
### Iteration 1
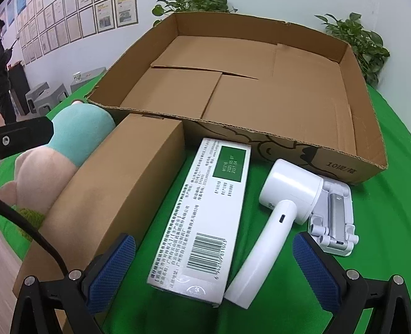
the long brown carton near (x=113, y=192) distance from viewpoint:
16.1 centimetres
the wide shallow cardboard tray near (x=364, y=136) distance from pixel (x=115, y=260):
38.0 centimetres
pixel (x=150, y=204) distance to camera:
20.6 centimetres

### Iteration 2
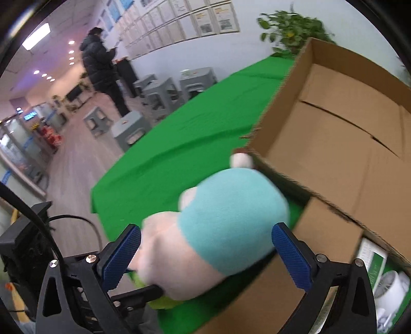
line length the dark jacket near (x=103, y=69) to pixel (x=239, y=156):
197.8 centimetres
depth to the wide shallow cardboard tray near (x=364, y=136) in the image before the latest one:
24.3 centimetres
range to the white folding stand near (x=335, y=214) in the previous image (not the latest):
19.3 centimetres
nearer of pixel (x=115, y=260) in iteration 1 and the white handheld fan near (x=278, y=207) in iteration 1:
pixel (x=115, y=260) in iteration 1
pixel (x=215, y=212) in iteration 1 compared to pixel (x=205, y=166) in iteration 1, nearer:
pixel (x=215, y=212) in iteration 1
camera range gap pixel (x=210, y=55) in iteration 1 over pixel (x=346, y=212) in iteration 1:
18.0 centimetres
